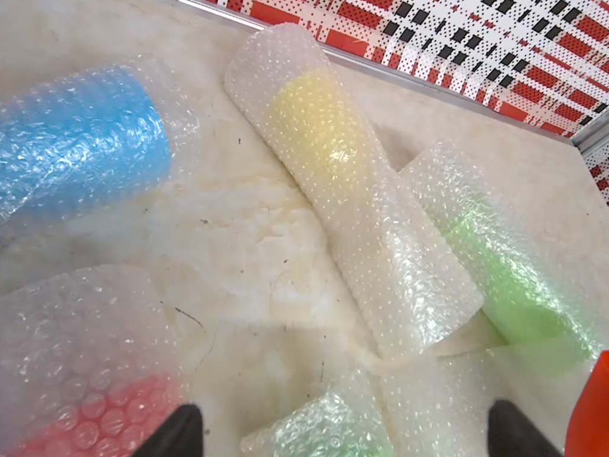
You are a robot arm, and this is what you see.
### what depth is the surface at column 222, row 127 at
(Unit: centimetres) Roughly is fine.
Approximately 41cm.

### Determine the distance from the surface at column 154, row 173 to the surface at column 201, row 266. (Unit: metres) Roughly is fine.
Approximately 0.08m.

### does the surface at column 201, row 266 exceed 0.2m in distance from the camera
Yes.

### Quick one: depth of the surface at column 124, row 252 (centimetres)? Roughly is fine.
Approximately 32cm.

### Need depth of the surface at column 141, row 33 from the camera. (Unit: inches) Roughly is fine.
Approximately 17in.

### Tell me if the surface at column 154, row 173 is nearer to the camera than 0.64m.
Yes.

